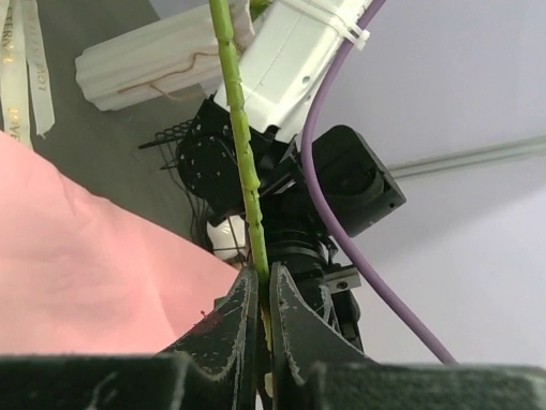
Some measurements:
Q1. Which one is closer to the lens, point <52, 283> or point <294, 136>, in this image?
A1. point <294, 136>

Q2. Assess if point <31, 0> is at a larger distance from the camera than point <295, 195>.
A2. Yes.

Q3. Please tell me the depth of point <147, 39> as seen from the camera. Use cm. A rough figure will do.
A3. 49

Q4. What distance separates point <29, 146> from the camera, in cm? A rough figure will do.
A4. 45

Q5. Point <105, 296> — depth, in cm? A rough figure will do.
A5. 50

